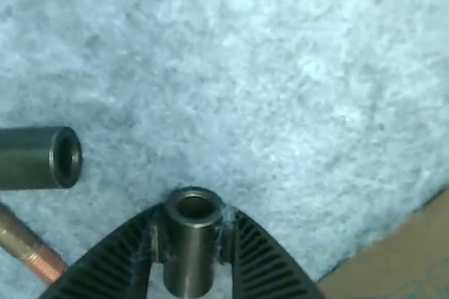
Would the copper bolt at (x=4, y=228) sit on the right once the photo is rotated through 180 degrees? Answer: yes
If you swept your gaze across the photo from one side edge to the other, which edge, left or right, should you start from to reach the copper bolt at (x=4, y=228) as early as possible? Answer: left
